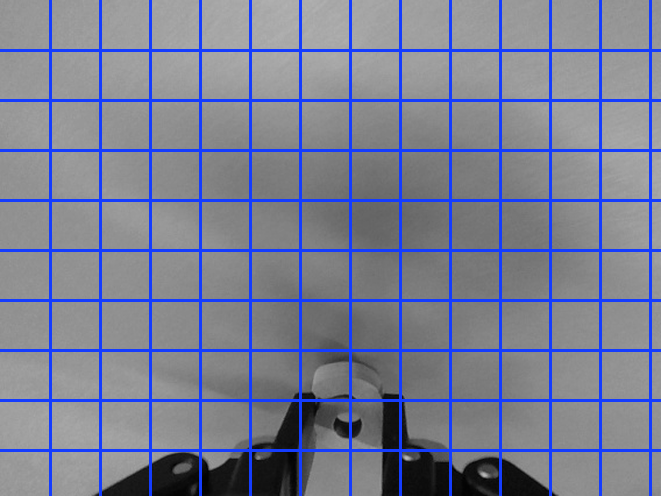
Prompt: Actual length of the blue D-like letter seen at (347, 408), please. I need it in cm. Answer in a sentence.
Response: The object referred to as the blue D-like letter seen at (347, 408) is roughly 3.1 cm long.

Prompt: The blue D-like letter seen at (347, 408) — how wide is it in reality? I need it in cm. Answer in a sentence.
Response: A grasp on the blue D-like letter seen at (347, 408) requires a jaw opening of about 2.2 cm.

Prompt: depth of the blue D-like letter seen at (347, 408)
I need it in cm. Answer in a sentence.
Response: Along the camera's viewing axis, the blue D-like letter seen at (347, 408) is 15.0 cm out.

